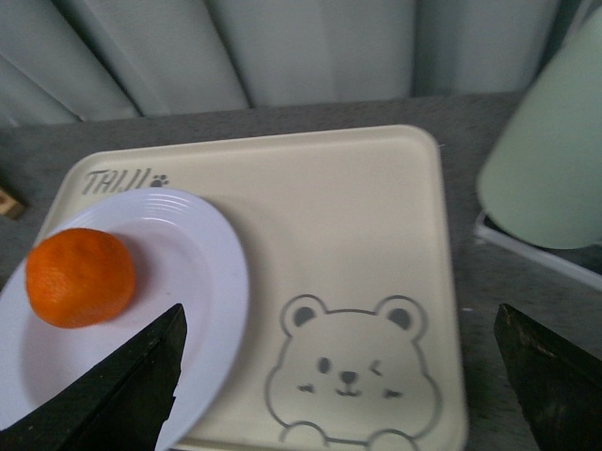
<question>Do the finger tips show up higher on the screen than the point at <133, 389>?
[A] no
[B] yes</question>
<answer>B</answer>
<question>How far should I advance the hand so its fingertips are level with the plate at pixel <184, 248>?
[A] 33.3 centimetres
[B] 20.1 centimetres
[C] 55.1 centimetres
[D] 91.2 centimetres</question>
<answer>B</answer>
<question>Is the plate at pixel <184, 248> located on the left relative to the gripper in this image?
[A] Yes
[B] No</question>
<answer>A</answer>
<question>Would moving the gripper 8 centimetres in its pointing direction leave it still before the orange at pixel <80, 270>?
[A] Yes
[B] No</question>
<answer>A</answer>
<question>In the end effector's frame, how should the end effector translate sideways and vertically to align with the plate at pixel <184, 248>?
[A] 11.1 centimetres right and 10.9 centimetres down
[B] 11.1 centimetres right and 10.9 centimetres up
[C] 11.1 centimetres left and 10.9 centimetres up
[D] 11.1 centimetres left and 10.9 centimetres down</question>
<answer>D</answer>
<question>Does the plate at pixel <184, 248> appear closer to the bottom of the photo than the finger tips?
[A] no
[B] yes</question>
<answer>A</answer>
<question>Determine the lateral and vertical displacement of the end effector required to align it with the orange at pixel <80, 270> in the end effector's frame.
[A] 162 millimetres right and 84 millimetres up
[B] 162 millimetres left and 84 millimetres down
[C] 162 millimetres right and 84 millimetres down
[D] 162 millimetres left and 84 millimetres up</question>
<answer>B</answer>
